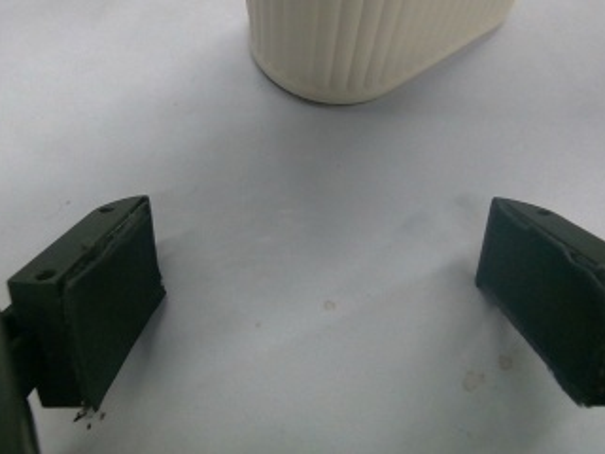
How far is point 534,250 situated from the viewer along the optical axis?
77 millimetres

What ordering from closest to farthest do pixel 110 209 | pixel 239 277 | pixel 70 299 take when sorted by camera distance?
pixel 70 299
pixel 110 209
pixel 239 277

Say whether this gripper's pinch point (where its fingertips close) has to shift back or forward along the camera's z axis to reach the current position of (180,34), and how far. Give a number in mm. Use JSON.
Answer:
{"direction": "forward", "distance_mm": 24}

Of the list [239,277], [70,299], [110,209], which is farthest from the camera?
[239,277]

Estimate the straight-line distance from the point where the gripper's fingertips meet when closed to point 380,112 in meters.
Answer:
0.048

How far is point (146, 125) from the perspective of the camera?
122mm

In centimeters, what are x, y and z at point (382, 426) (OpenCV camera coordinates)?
(1.8, 4.5, 9.2)

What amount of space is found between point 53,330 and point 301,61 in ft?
0.295

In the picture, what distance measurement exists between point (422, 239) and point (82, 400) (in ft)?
0.280

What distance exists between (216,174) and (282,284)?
37 mm

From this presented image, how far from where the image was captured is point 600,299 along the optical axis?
6.2 centimetres

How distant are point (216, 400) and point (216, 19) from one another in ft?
0.399

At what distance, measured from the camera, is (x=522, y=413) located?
9.4cm

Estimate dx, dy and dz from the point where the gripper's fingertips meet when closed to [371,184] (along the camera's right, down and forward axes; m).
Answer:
(0.012, -0.020, 0.003)

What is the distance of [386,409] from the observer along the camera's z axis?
93 mm

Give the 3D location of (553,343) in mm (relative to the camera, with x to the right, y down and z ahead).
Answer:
(44, 20, 73)

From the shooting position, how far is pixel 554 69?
137mm

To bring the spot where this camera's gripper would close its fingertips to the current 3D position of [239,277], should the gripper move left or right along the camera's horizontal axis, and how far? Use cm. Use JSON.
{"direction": "left", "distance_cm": 2.3}

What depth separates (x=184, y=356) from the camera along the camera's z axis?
0.096 meters

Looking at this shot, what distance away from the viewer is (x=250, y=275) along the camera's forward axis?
0.344ft

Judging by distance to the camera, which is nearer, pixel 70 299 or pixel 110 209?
pixel 70 299

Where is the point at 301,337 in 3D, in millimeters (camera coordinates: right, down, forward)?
(0, 27, 99)

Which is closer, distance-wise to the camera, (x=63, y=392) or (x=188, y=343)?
(x=63, y=392)

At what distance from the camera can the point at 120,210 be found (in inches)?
3.27

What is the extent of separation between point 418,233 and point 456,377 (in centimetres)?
3.7

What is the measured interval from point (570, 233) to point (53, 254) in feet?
0.292

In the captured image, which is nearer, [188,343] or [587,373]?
[587,373]
